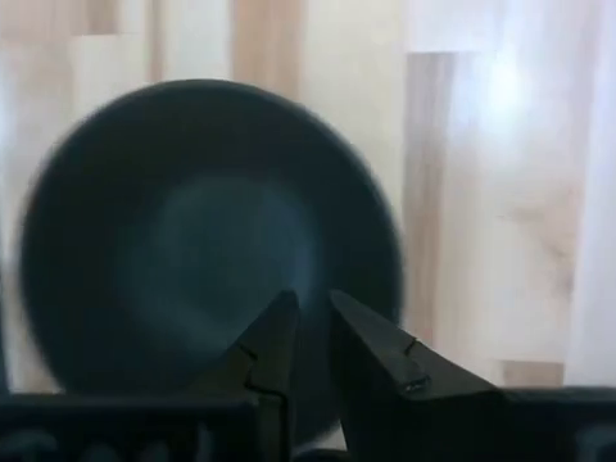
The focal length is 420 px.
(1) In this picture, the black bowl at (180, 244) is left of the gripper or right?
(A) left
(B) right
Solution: (A)
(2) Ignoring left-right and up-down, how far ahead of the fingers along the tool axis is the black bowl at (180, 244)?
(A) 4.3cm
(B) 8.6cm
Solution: (B)
